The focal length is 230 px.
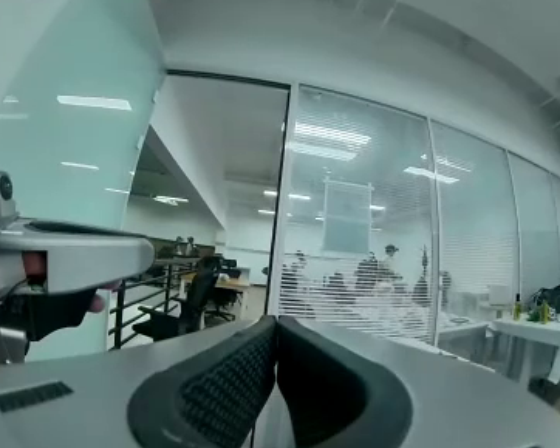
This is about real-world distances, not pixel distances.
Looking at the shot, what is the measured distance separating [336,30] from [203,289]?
2.397 m

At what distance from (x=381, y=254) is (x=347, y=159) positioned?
0.635 m

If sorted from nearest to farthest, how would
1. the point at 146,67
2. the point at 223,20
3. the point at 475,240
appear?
the point at 146,67
the point at 223,20
the point at 475,240

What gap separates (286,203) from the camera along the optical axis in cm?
134.3

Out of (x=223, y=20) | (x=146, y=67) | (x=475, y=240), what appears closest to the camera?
(x=146, y=67)

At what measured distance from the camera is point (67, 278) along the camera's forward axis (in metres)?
0.099

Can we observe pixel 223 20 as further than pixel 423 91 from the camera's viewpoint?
No

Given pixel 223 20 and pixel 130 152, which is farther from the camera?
pixel 223 20

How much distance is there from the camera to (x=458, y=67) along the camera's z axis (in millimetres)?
1669

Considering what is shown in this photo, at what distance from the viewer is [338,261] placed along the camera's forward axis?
1369mm

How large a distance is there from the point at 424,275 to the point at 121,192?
1.932 m

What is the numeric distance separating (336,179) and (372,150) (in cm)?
34.6

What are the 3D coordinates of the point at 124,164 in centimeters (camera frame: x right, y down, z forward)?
(-83.6, -30.8, 108.8)

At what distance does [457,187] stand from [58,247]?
2.068m

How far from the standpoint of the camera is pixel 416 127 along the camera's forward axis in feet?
5.010

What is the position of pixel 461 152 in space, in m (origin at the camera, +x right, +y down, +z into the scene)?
(1.479, -0.555, 1.569)

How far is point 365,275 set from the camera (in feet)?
4.543

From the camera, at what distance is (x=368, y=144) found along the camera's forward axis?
1.453 m

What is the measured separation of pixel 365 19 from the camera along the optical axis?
5.067ft

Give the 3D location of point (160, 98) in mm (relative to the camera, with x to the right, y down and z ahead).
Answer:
(-842, -872, 1385)

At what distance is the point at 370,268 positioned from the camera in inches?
54.84

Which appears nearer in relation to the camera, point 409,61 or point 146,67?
point 146,67

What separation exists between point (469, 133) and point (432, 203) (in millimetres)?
817
